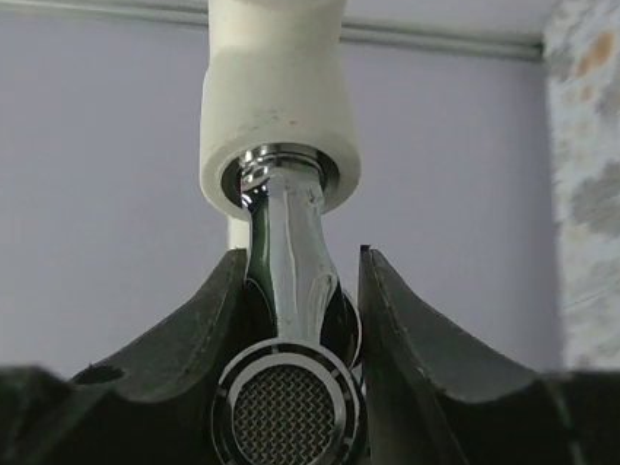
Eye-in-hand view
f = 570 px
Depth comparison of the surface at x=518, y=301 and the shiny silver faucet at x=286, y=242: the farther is the surface at x=518, y=301.
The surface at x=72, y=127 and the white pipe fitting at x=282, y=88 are 713mm apart.
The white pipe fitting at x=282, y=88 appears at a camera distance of 138mm.
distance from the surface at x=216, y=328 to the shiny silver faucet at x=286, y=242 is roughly 34mm
